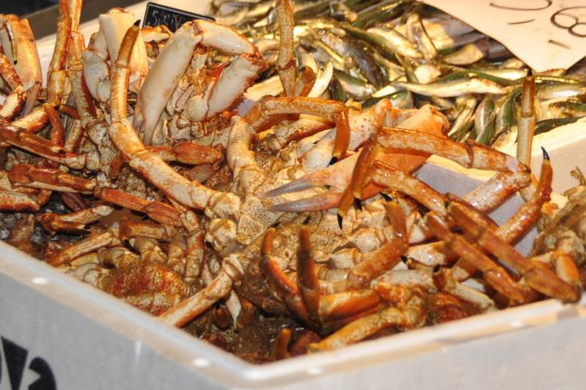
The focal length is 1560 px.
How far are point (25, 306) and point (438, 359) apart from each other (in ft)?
1.27

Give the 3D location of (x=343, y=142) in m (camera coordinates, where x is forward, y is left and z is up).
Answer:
(1.77, -0.06, 0.06)

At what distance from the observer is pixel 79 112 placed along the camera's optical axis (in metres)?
2.06

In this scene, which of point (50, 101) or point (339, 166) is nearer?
point (339, 166)

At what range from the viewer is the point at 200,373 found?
4.04ft

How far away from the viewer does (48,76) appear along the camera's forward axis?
2.12m

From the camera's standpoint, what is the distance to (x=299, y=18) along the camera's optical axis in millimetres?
3242

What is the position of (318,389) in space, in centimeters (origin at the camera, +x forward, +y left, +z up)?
(123, -2, -15)

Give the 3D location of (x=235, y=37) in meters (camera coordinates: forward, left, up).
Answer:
(1.93, 0.07, 0.19)

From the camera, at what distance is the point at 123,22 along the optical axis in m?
2.02

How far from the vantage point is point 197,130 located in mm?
1954

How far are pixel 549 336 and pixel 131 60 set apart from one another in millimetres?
809

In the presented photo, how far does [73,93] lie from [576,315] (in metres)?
0.92

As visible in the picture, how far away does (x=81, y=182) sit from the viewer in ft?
6.36

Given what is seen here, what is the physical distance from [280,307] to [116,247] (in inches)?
11.6

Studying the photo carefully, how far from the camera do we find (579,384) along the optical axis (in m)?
1.40

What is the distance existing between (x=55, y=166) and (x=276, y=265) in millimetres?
522

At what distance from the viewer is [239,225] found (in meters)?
1.71

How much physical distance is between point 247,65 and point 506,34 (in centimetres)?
117

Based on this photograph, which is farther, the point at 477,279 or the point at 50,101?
the point at 50,101
